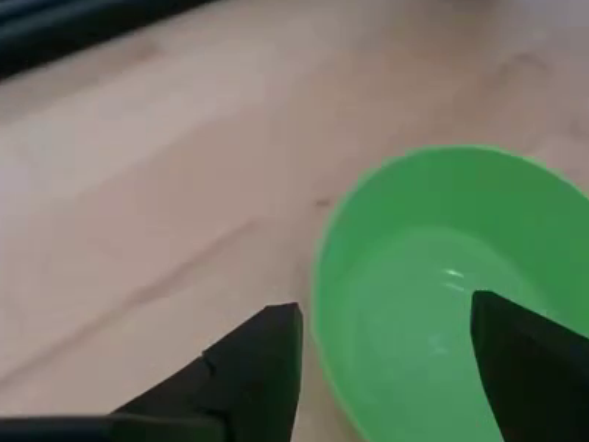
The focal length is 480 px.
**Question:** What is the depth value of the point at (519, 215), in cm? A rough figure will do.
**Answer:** 19 centimetres

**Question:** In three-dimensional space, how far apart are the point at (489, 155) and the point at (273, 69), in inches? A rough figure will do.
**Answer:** 5 inches

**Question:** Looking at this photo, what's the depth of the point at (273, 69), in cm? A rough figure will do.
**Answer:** 25 centimetres

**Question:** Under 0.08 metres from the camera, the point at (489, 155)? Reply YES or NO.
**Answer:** NO

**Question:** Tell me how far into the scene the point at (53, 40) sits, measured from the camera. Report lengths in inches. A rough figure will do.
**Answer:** 9 inches

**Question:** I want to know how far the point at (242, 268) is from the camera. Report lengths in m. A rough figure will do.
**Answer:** 0.20 metres

